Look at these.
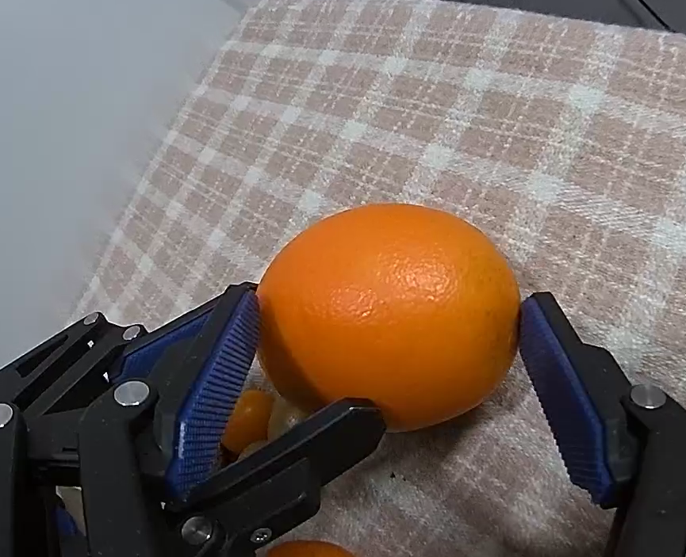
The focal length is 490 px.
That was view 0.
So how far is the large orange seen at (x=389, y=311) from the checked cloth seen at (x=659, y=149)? About 0.110m.
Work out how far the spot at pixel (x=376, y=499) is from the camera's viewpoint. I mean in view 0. About 0.162m.
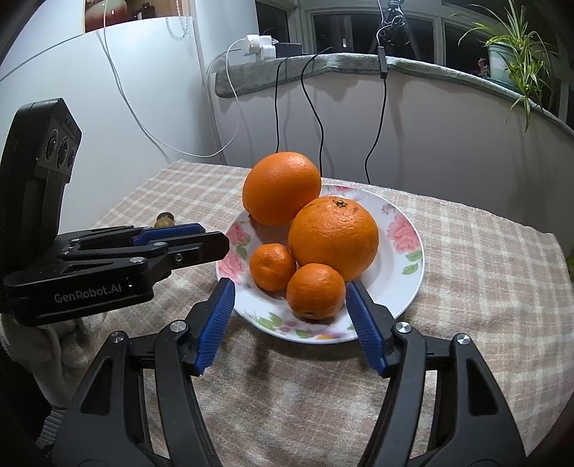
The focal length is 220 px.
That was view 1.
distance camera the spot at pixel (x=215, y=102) About 0.521m.
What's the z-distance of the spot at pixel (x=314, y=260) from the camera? About 0.155m.
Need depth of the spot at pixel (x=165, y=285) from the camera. About 0.200m.
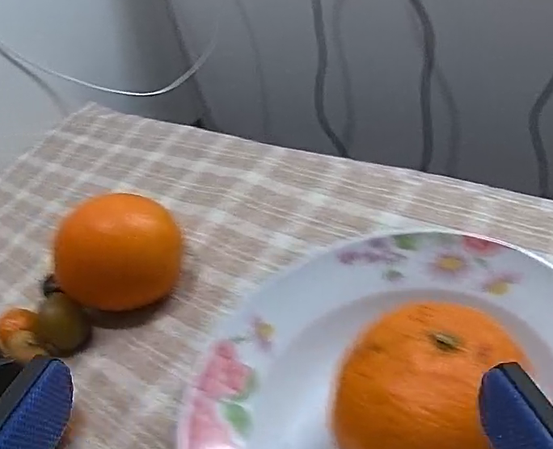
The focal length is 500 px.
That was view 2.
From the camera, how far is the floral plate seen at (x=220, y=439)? About 0.182m.
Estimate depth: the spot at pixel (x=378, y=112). About 0.519m.
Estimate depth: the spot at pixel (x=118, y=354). About 0.255m.
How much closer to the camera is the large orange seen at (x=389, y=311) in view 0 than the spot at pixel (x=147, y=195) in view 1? 0.254m.
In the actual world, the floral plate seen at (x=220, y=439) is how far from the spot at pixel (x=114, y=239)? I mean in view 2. About 0.117m.
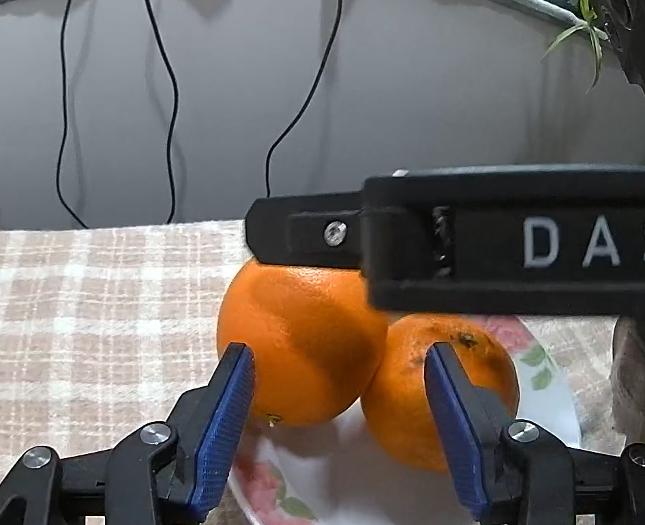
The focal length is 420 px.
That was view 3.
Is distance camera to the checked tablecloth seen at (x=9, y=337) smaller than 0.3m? Yes.
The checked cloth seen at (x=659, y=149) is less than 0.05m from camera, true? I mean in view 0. No.
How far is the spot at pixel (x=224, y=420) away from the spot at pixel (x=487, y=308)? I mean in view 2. About 0.122m.
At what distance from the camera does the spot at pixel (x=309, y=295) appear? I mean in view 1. About 0.129m.
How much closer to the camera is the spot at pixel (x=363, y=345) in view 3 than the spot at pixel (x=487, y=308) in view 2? 0.061m.
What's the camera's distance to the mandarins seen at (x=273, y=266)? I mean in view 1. About 0.162m.
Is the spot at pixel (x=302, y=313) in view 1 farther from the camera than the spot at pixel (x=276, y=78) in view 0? No.
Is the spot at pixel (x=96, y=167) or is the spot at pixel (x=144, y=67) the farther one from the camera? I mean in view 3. The spot at pixel (x=96, y=167).
